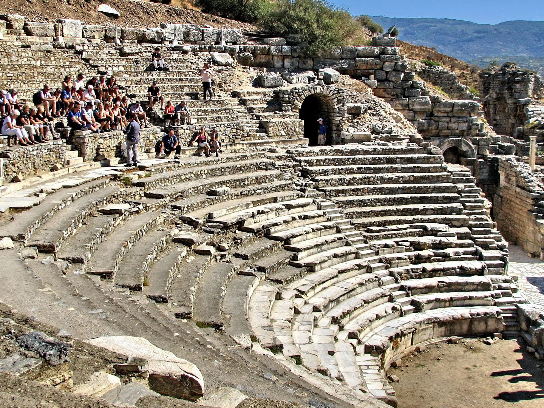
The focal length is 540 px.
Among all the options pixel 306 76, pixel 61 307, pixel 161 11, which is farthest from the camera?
pixel 161 11

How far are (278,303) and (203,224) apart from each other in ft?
7.84

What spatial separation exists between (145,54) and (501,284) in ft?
44.1

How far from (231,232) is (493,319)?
20.5 ft

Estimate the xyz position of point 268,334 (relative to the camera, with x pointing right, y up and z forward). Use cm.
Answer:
(-6, -189, 775)

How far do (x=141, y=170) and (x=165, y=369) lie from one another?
8.20m

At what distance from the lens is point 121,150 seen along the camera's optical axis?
516 inches

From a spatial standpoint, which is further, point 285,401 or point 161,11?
point 161,11

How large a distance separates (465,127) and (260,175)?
10938 mm

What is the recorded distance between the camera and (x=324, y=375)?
24.9 feet

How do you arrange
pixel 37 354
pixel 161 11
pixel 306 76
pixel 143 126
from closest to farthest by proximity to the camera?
pixel 37 354
pixel 143 126
pixel 306 76
pixel 161 11

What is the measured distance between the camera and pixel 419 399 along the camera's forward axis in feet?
29.9

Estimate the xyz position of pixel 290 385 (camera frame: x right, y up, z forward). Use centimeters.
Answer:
(20, -194, 573)

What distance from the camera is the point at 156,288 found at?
7569 millimetres

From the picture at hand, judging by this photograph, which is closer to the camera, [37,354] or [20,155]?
[37,354]

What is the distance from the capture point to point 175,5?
25140mm

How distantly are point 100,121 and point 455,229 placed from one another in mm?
9605

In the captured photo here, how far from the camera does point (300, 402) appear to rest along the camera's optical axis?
5199mm

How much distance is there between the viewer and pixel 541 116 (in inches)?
1080

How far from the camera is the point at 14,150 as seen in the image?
34.1ft

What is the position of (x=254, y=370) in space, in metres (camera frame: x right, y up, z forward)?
(-0.19, -1.82, 5.83)

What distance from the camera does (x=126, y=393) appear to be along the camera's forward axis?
3977mm

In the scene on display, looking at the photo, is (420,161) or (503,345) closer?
(503,345)
